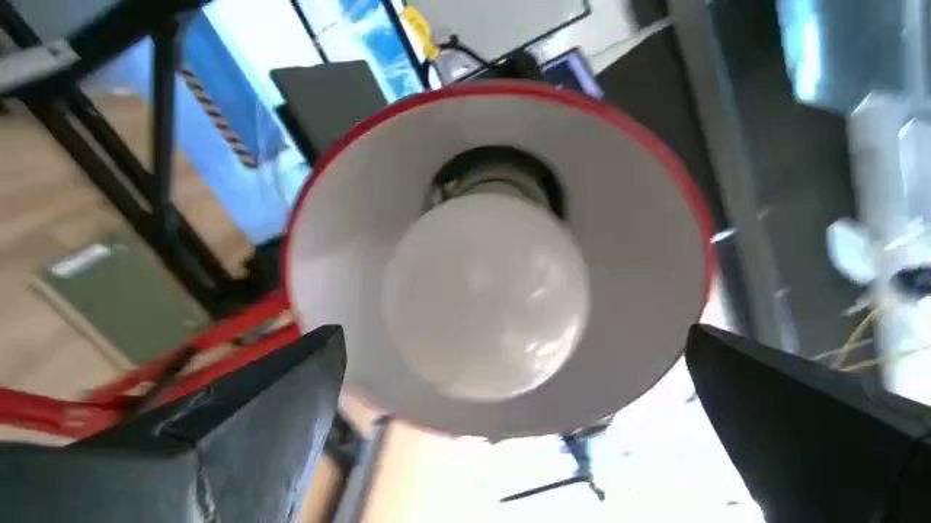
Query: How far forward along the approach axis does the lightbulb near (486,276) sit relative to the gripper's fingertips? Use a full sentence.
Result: The remaining forward travel before the fingers are even with the lightbulb near (486,276) is 1.5 centimetres.
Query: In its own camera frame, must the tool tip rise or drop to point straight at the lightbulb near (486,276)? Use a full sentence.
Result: As shown by the wrist cam, the gripper reaches the lightbulb near (486,276) in aim by moving up.
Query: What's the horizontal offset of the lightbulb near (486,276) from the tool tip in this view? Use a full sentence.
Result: In the left-right direction, the lightbulb near (486,276) is displaced from the claw by 0.8 centimetres left.
